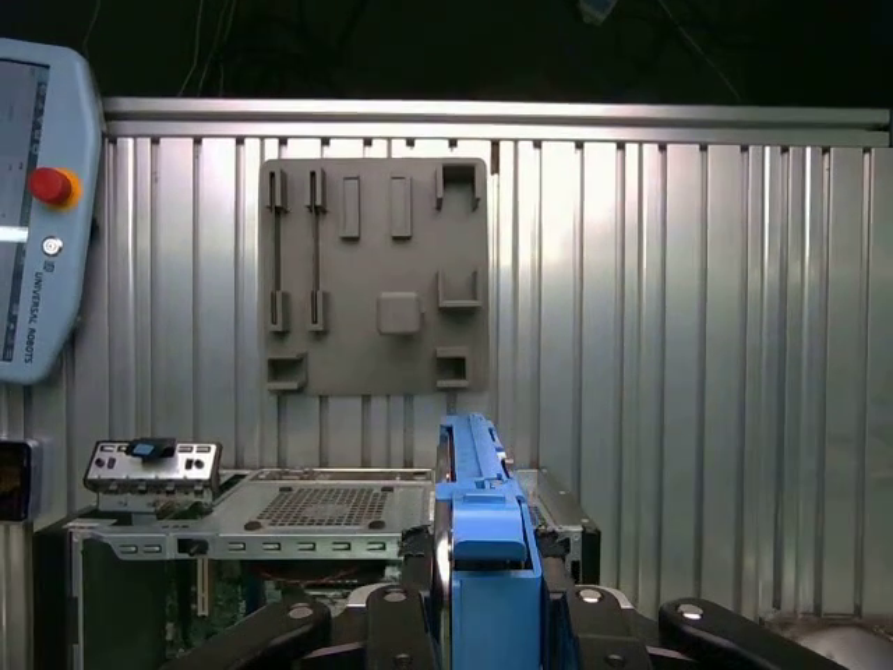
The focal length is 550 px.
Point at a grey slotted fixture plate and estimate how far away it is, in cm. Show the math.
Pixel: (377, 257)
Endpoints: (372, 159), (376, 394)
Apparent size = sqrt((376 - 372)^2 + (394 - 159)^2) = 235 px
True size: about 21.6 cm
Distance from the camera = focal length * true size / apparent size = 550 * 21.6 / 235 = 50.6 cm
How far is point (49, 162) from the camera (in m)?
0.473
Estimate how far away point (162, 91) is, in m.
1.342
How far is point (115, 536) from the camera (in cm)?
34.5
